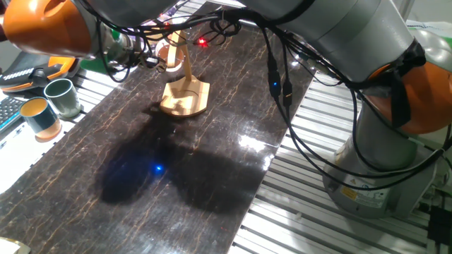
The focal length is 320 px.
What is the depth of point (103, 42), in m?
0.69
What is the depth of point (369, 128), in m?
0.66
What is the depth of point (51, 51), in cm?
60.1
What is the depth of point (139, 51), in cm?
81.5
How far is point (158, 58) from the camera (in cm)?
84.3
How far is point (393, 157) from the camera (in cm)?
63.8
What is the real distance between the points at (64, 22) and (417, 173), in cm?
73.1
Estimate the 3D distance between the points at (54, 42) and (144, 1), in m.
0.21
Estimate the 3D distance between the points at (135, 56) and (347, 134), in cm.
53.5
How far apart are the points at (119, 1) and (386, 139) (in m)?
0.55
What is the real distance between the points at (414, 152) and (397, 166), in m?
0.04
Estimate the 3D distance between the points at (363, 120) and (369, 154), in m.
0.07
